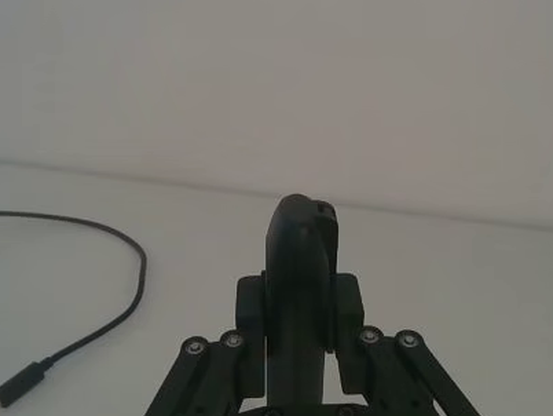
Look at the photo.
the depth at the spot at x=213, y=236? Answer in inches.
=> 18.4 inches
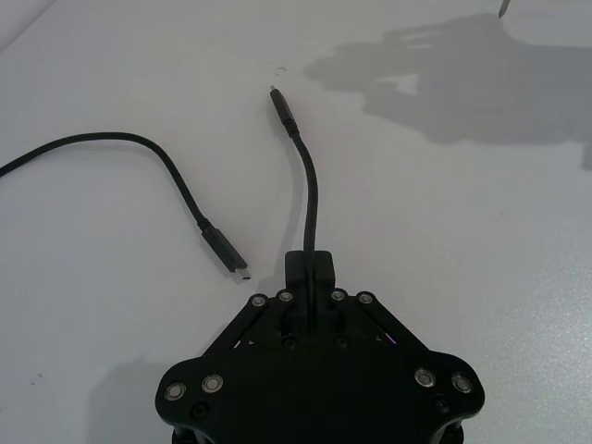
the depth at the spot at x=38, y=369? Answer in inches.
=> 7.5 inches
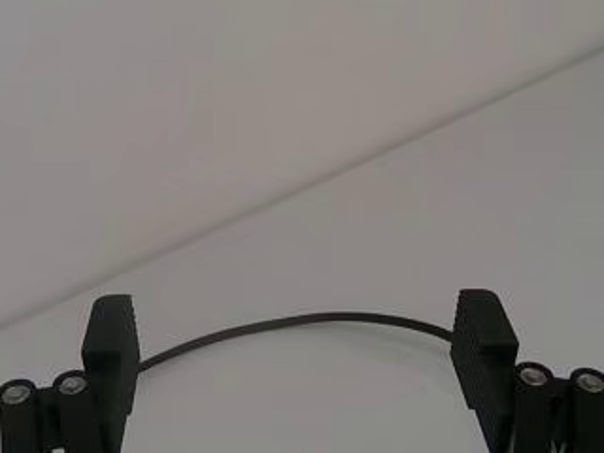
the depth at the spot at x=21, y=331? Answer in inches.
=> 17.9 inches
